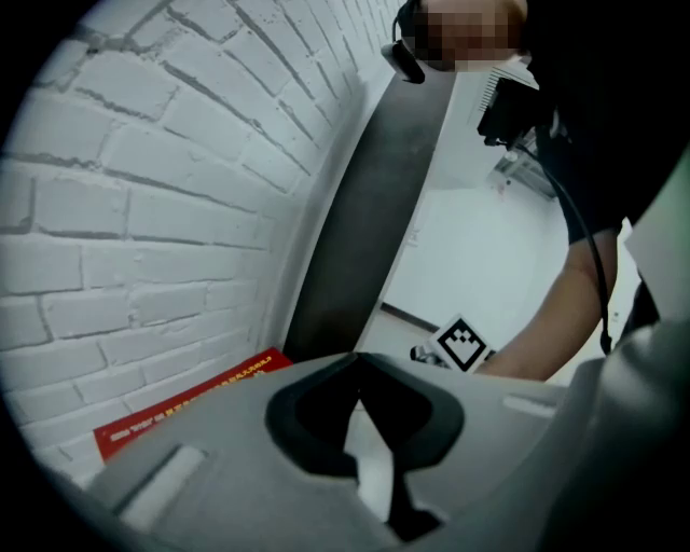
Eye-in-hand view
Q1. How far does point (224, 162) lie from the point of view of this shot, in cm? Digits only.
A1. 16.5

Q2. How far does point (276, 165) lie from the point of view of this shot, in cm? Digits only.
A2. 24.4

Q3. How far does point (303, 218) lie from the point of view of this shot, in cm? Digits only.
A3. 36.9

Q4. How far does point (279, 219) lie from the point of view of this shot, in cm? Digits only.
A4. 31.0

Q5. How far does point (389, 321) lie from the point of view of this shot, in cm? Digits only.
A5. 285.9

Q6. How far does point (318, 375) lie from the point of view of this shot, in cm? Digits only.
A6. 7.3

